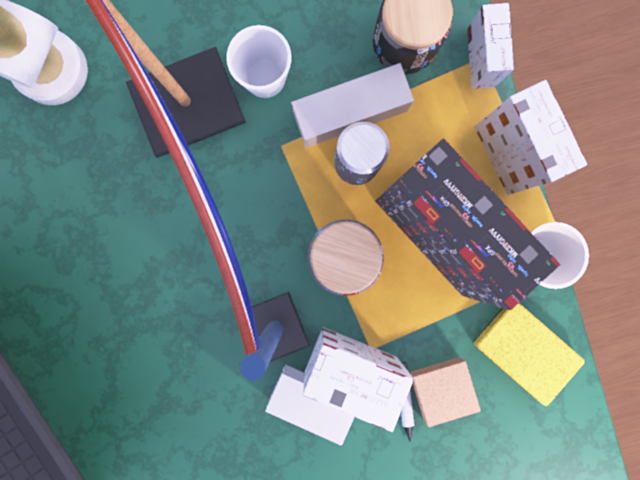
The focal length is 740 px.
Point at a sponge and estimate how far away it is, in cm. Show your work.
Pixel: (528, 353)
Opposite edges: (492, 320), (564, 383)
Size in pixels = sqrt((564 - 492)^2 + (383 - 320)^2) = 96 px
Actual size: about 10.9 cm
Depth = focal length * actual size / size in pixels = 740 * 10.9 / 96 = 84.0 cm
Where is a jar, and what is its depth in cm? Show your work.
Pixel: (345, 257)
Opposite edges: (346, 219), (346, 295)
Size in pixels = 295 - 219 = 76 px
Actual size: about 7.7 cm
Depth = focal length * actual size / size in pixels = 740 * 7.7 / 76 = 75.0 cm
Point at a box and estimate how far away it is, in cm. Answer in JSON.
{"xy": [490, 46], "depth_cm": 79.8}
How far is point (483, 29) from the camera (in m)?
0.804
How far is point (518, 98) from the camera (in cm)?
71.4
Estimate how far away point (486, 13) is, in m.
0.798
